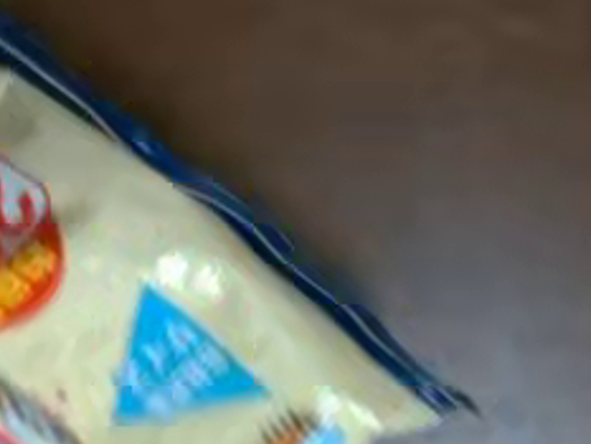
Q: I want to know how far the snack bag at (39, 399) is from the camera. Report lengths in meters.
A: about 0.145 meters
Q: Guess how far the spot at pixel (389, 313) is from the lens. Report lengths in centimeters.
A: about 20.7 centimeters
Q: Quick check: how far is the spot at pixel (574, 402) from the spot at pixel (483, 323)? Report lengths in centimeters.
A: about 3.2 centimeters
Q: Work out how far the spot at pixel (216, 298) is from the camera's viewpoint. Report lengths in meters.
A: about 0.153 meters
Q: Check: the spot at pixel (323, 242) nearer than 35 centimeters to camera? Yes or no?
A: yes
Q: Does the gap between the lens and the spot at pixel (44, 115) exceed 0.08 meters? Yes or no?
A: yes
